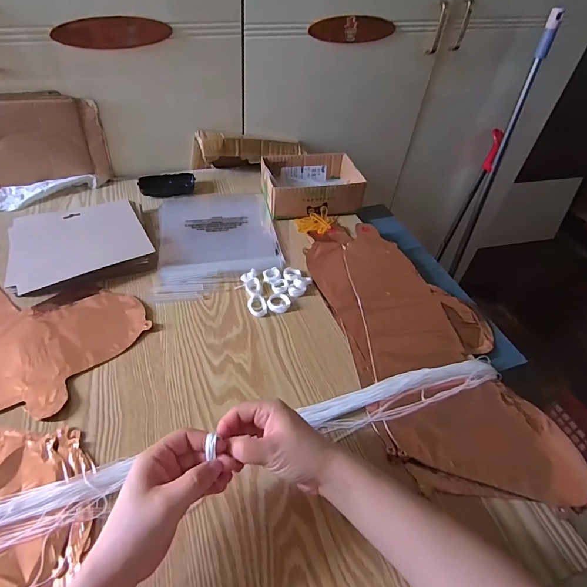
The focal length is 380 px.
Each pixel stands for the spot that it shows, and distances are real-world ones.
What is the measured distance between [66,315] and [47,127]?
40.7cm

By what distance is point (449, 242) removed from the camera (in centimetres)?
135.1

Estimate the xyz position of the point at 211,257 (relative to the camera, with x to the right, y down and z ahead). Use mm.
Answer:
(-142, -68, 637)

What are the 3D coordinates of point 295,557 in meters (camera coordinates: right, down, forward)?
(0.000, 0.237, 0.380)

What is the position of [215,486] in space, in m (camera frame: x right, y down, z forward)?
(-0.069, 0.162, 0.344)

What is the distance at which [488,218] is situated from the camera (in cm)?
145.9

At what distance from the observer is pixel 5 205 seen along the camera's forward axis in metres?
0.67

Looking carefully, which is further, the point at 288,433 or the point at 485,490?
the point at 485,490

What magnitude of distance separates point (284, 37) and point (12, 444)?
0.81m

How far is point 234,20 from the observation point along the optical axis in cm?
64.1

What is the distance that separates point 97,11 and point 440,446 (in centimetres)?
82.6

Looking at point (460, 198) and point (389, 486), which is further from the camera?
point (460, 198)

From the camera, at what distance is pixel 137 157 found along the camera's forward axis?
76.0 centimetres

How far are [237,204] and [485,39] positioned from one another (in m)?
0.83

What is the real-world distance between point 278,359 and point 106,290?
286mm

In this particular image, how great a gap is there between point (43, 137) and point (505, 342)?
0.90 meters

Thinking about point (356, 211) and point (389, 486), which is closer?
point (389, 486)

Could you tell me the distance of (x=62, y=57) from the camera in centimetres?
57.5

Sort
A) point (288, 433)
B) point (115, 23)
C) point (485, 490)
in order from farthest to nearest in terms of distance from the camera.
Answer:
1. point (115, 23)
2. point (485, 490)
3. point (288, 433)

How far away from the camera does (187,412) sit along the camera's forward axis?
0.45m

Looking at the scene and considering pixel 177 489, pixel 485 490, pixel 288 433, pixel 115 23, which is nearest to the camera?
pixel 177 489

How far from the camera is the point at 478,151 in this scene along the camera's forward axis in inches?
45.32

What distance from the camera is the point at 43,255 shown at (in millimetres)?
560
